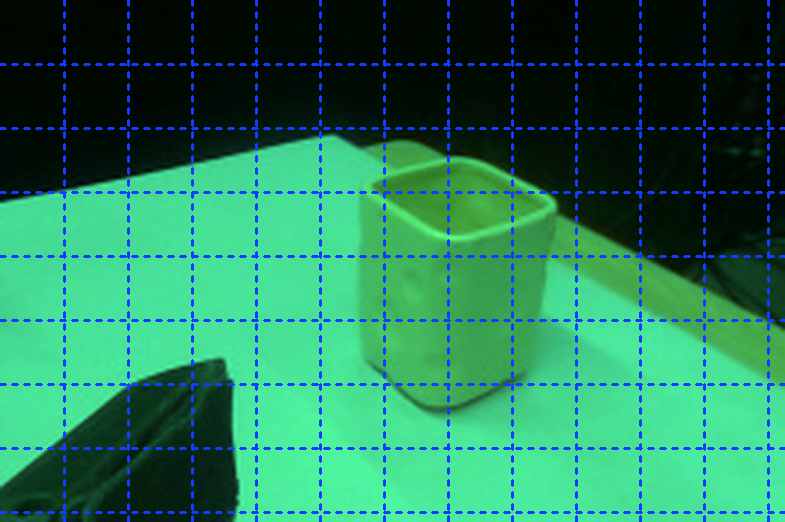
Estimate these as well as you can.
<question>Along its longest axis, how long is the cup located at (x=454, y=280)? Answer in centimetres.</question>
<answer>around 13.8 cm</answer>
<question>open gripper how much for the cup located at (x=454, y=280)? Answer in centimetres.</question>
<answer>around 9.7 cm</answer>
